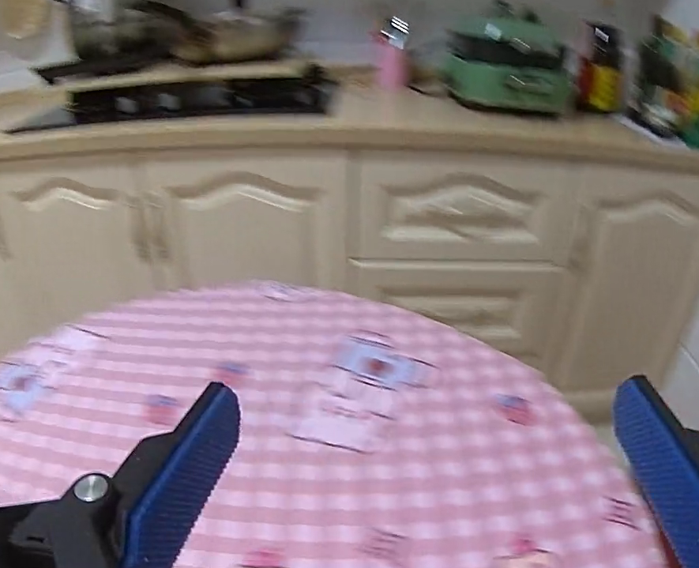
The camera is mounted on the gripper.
The estimated depth of the surface at (587, 142) from the camera is 77.7cm.
From where the picture was taken, the surface at (529, 441) is about 32.7cm away.
The distance from the camera to the surface at (488, 26) is 85.6cm.
The Euclidean distance from the surface at (555, 215) to the surface at (488, 26) measures 41.0cm.
Between the surface at (212, 133) and the surface at (637, 114), the one that comes first in depth is the surface at (212, 133).
The z-distance from the camera to the surface at (555, 215) is 85.6cm.
The 3D distance between the surface at (587, 142) and the surface at (215, 207) comes to 69.5cm.
The direct distance between the surface at (529, 441) and the surface at (637, 114) works out to 96.6cm.
